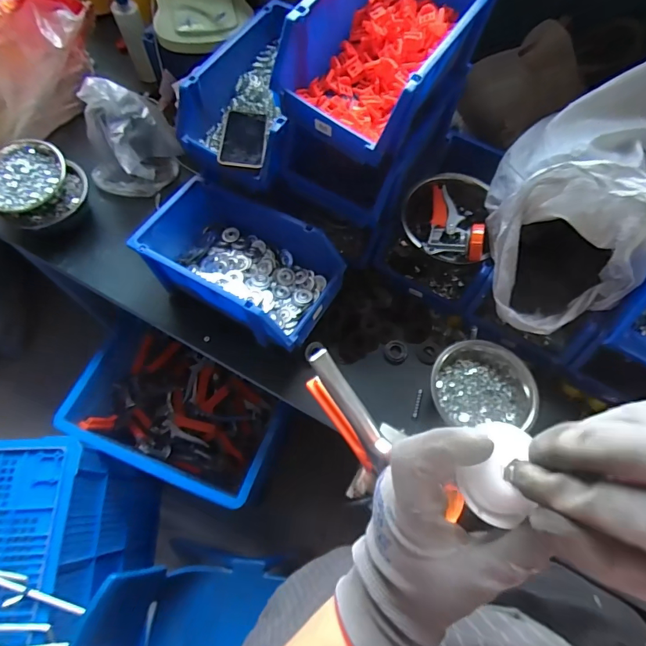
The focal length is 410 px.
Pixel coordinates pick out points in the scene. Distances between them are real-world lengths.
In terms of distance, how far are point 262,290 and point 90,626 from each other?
636mm

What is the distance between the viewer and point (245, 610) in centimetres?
87.8

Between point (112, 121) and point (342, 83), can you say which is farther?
point (112, 121)

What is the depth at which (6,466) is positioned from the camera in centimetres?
79.5

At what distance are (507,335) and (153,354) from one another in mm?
948

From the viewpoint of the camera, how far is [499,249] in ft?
2.251

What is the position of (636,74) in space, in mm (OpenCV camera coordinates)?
(518, -411, 678)

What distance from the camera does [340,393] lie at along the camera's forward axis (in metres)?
0.365

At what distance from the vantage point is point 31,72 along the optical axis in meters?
0.875

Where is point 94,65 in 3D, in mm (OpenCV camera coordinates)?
(-588, -663, 1059)

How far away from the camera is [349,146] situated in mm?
598

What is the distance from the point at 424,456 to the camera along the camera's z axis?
0.652ft

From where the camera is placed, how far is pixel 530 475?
189 mm

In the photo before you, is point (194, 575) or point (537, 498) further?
point (194, 575)

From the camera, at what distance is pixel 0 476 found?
0.781 m

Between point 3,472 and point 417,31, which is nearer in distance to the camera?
point 417,31

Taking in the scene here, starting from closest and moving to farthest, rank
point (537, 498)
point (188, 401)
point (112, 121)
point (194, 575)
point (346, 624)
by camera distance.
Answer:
point (537, 498)
point (346, 624)
point (112, 121)
point (194, 575)
point (188, 401)

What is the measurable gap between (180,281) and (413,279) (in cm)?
44.8

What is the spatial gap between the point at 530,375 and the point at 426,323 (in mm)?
212

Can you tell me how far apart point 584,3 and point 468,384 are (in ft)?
2.572

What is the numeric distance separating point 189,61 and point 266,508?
1.257 meters

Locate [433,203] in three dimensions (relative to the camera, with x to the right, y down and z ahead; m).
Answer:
(0.215, -0.233, 0.800)

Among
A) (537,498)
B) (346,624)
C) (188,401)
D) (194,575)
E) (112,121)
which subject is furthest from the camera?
(188,401)
